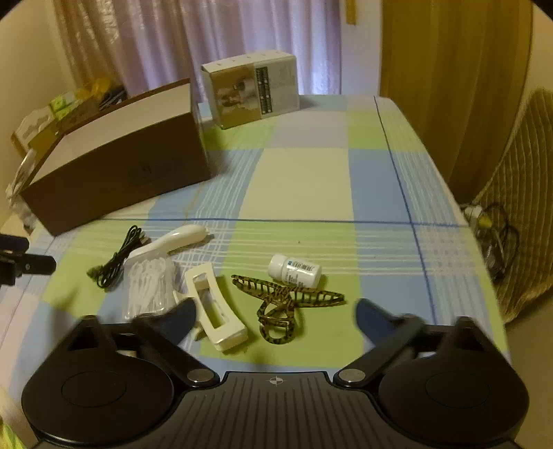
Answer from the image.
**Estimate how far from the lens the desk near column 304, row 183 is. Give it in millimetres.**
360

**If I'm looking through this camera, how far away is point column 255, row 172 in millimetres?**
390

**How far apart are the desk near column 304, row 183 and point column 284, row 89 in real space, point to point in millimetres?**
268

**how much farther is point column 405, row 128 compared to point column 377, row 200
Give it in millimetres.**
127

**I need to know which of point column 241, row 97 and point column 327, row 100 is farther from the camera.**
point column 327, row 100

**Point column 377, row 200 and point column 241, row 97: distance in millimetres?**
341

